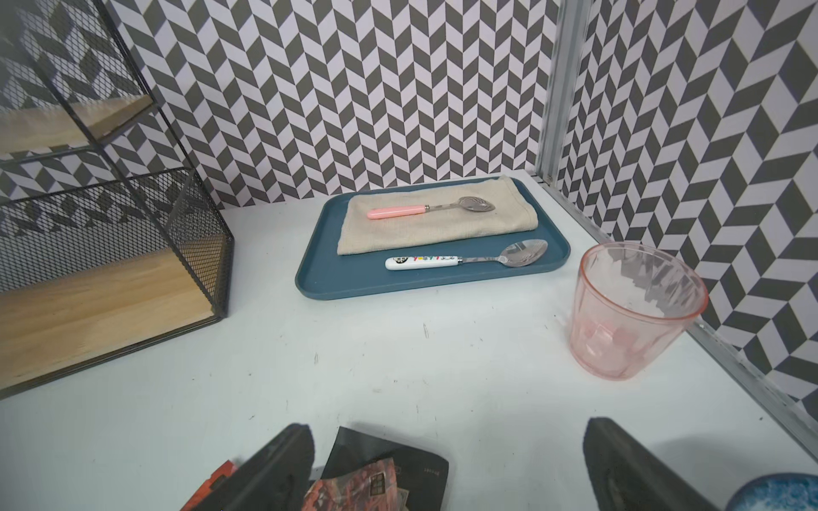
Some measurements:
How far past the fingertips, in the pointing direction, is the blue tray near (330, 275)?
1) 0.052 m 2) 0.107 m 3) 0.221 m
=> 3
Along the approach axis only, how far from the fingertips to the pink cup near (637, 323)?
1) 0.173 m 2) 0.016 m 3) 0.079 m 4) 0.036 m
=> 3
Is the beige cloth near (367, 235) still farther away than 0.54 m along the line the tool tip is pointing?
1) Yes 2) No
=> 2
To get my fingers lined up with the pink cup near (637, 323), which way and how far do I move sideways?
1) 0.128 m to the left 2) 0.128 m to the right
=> 2
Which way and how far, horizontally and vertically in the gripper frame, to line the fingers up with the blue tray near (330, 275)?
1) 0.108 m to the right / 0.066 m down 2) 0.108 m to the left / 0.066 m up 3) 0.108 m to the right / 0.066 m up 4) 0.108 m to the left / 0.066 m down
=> 4
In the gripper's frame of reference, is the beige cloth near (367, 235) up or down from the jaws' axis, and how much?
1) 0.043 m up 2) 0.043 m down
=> 2
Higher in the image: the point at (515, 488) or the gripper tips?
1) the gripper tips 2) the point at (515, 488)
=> 1
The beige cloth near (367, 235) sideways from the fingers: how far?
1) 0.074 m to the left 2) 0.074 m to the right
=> 1
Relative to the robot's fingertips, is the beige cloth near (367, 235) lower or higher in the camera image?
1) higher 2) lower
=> 1
